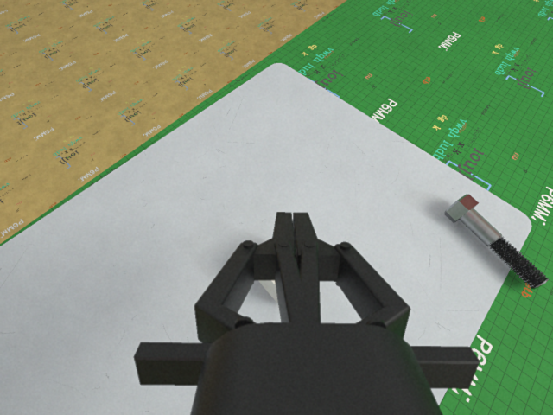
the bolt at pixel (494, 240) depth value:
28 cm
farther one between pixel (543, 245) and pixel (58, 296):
pixel (543, 245)
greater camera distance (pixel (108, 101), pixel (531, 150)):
pixel (108, 101)
